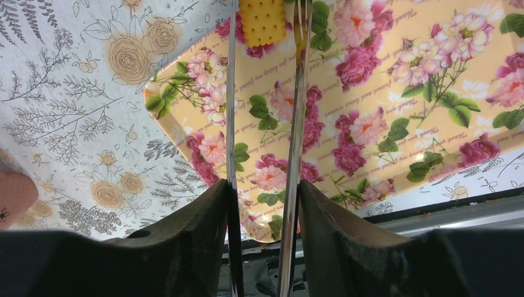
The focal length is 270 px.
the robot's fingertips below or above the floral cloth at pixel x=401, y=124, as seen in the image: below
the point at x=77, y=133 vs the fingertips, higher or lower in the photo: higher
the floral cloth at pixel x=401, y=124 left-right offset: 12 cm to the right
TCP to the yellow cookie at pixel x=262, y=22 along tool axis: 13 cm
